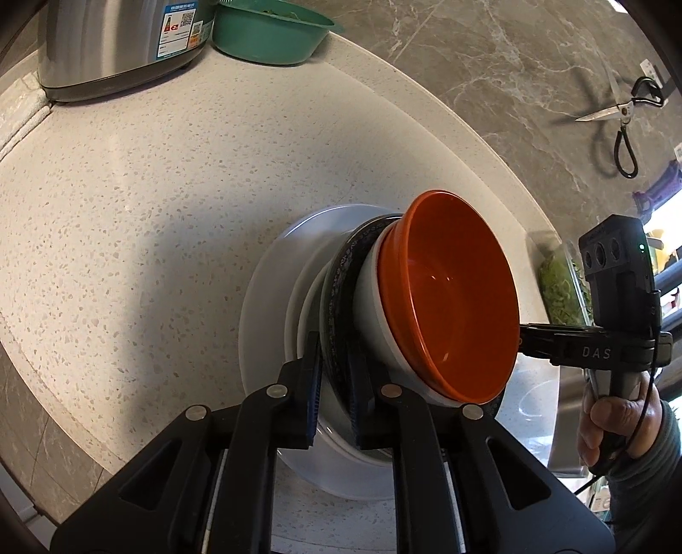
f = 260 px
Would the surface at [234, 139] be farther from the viewpoint than the surface at [145, 327]? Answer: Yes
Give the pixel coordinates of a white bowl. Answer: [375, 307]
Checking: how far is the surface at [203, 277] from the surface at [505, 91]? Reply in plain English. Answer: approx 61.6 centimeters
From this vantage point, how far off is the dark patterned plate? Reply in plain English. Answer: Approximately 12.2 centimeters.
The orange bowl: more than 40 centimeters from the lens or not? Answer: No
